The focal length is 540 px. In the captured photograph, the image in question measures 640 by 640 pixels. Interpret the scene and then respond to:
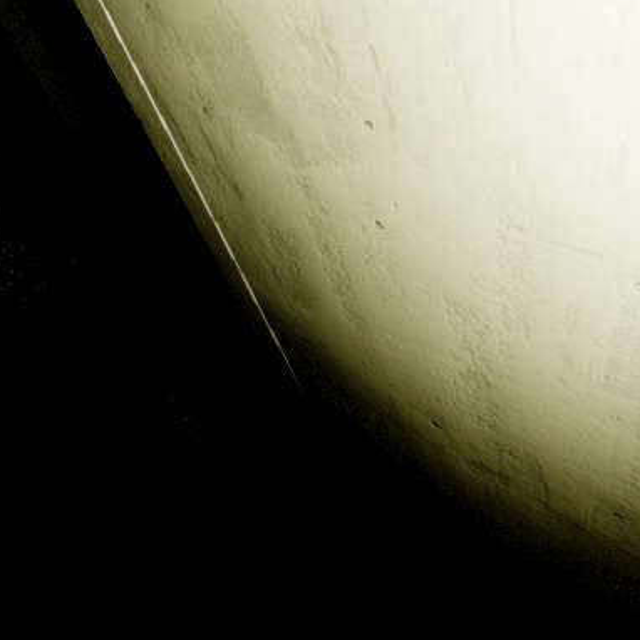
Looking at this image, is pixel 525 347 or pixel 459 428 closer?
pixel 525 347

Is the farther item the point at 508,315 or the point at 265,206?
the point at 265,206

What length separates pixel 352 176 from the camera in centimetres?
220

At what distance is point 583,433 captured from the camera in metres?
2.37

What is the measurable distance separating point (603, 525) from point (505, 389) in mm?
964

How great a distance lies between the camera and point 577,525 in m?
2.99

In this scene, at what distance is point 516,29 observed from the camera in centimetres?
136

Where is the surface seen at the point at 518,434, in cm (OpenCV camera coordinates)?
(101, 57, 274)

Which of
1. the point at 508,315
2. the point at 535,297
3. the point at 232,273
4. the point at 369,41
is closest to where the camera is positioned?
the point at 369,41

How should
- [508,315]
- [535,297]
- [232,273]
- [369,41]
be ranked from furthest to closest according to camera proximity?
[232,273], [508,315], [535,297], [369,41]

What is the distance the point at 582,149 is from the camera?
1468mm

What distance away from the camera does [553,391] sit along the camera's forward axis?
231 cm

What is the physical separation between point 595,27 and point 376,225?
1196 mm

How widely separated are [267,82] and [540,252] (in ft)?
4.14

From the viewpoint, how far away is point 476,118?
1619 millimetres

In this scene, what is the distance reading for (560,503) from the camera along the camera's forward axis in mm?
2947

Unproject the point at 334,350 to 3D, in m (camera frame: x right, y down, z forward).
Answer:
(0.09, 0.20, 3.57)

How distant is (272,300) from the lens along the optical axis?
368cm

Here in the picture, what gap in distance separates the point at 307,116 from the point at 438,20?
2.48 ft

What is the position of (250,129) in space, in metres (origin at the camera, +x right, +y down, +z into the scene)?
(-0.32, -0.89, 2.46)

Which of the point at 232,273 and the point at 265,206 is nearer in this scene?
the point at 265,206

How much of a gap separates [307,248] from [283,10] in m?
1.25

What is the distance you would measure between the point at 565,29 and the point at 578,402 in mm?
1509
